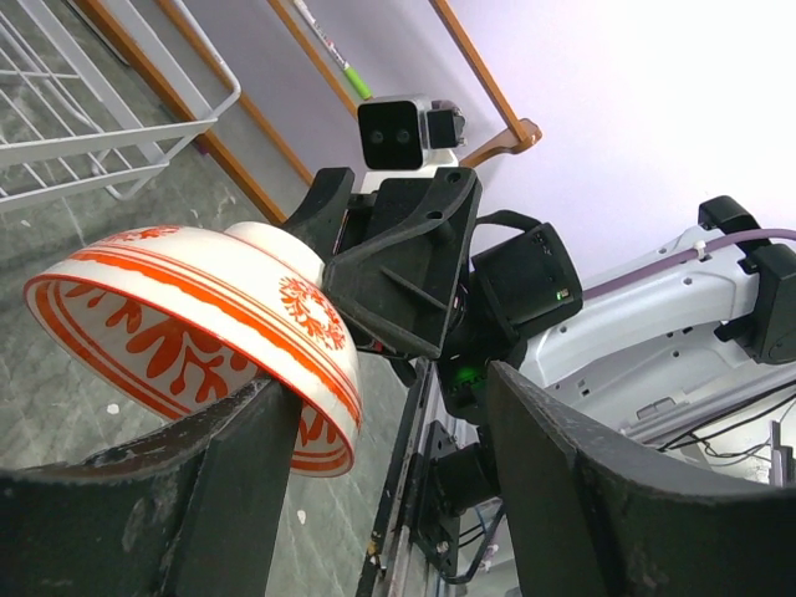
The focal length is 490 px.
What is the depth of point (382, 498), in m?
0.471
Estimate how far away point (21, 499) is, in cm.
4.4
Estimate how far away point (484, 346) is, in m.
0.351
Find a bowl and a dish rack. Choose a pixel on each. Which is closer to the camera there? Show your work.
Bowl: pixel (178, 314), depth ≈ 11.7 cm
Dish rack: pixel (59, 152), depth ≈ 22.1 cm
Depths: 11.7 < 22.1
Closer to the camera: bowl
